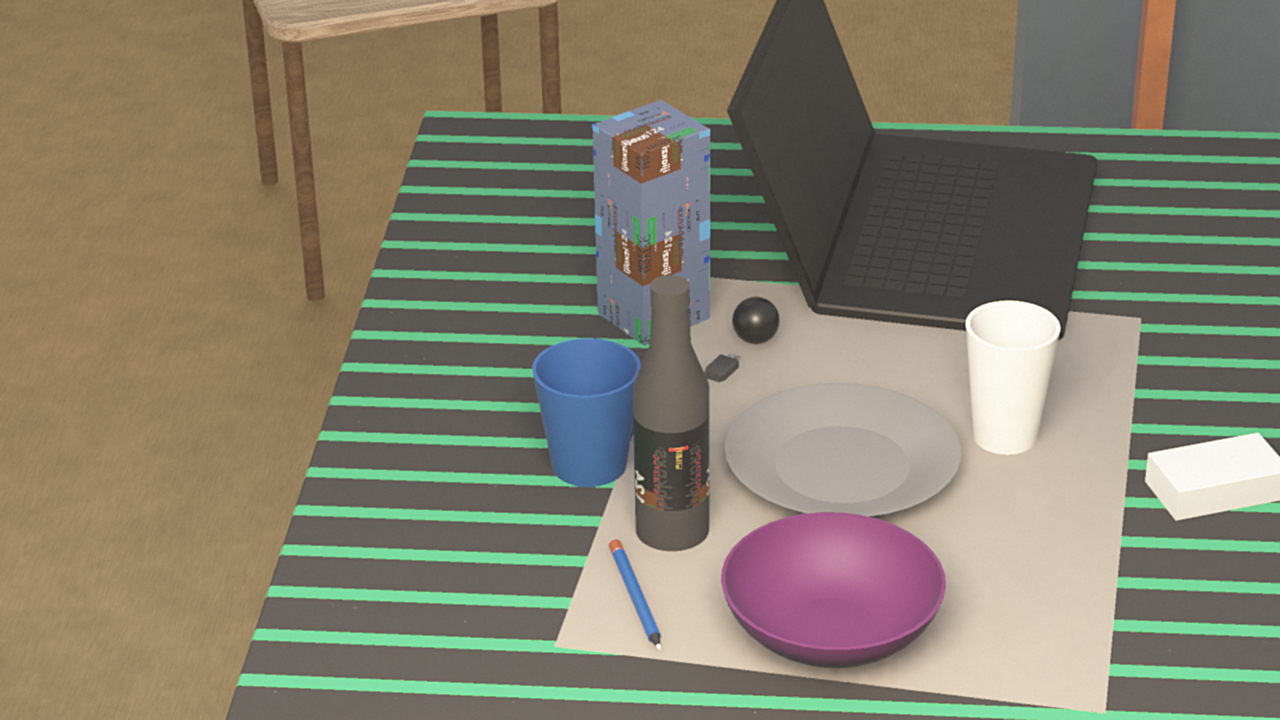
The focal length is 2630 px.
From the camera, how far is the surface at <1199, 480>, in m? 2.12
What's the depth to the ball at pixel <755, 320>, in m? 2.33
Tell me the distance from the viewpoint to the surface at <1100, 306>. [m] 2.41
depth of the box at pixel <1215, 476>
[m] 2.13
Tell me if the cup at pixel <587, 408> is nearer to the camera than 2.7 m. Yes
